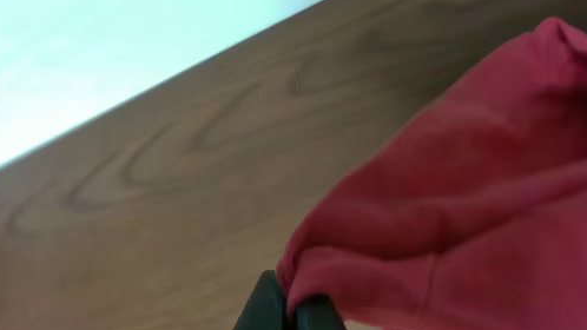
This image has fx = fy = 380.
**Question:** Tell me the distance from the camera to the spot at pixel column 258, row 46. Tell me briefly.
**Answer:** Approximately 46.0 cm.

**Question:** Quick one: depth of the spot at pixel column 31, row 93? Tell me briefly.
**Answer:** Looks like 45.0 cm.

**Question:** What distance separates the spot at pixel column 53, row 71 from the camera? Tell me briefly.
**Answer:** Maybe 42.7 cm.

